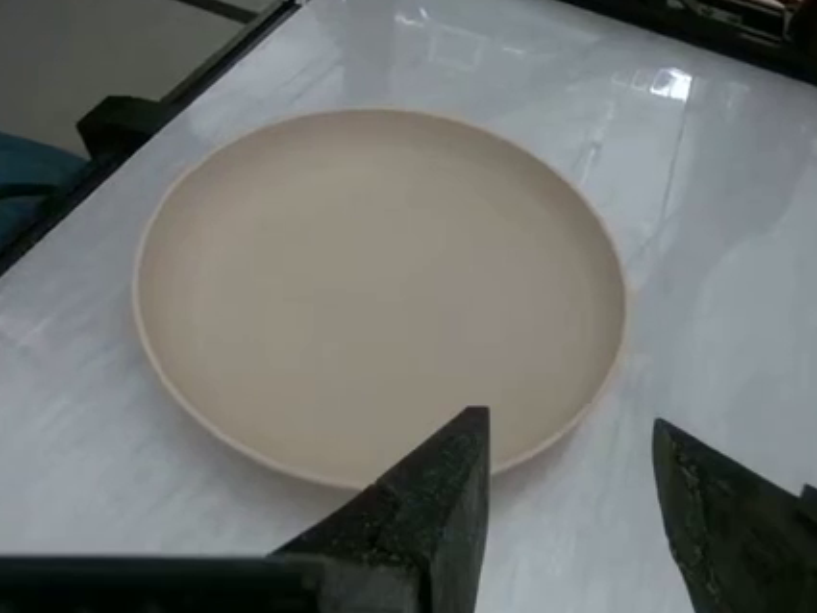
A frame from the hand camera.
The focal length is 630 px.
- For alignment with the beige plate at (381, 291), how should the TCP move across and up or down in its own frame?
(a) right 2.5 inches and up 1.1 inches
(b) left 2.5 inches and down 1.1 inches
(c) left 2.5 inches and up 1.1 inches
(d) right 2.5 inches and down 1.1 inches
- b
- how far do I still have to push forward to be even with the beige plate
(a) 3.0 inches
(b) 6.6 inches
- b
